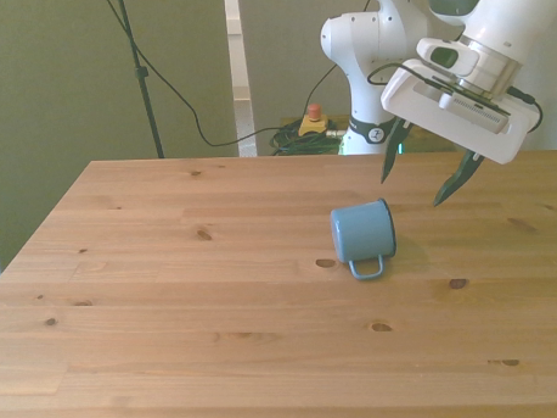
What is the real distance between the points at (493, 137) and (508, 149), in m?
0.028
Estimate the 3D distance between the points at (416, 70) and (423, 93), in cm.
3.6
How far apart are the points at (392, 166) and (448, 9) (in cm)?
21.6
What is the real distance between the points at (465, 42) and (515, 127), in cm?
13.2
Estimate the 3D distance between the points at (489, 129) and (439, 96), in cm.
8.0
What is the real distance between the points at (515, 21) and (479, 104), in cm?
10.4
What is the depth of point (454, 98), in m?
0.624
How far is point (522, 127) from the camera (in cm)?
62.7
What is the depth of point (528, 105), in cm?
63.0
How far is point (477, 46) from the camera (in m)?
0.578
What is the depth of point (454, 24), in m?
0.650
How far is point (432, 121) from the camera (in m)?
0.637
